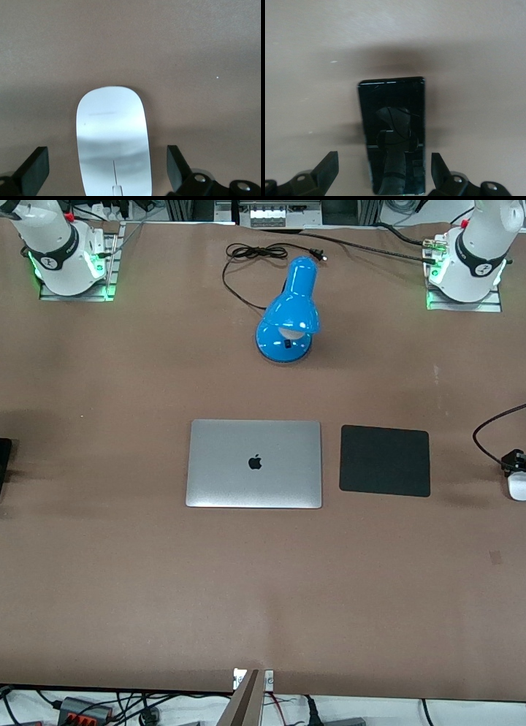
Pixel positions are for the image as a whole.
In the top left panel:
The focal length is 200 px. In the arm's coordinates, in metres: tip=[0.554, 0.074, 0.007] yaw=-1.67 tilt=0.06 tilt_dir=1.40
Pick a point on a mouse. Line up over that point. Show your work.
Mouse: pixel (111, 129)
Spot straight below the gripper: (108, 149)
Error right in the image ≈ 0.002 m
Error up in the image ≈ 0.017 m
Image right, in the arm's axes = (cos(yaw), sin(yaw)) = (cos(-1.67), sin(-1.67)) = (-0.099, -0.995)
Image up, in the arm's axes = (-sin(yaw), cos(yaw)) = (0.995, -0.099)
Move = error right · image right + error up · image up = 0.002 · (-0.099, -0.995) + 0.017 · (0.995, -0.099) = (0.017, -0.004) m
Target = tip + move = (0.554, 0.074) + (0.017, -0.004) = (0.571, 0.070) m
Distance to move = √(0.017² + (-0.004)²) = 0.017 m
Lined up to begin with (within 0.02 m)? 0.017 < 0.02, so yes
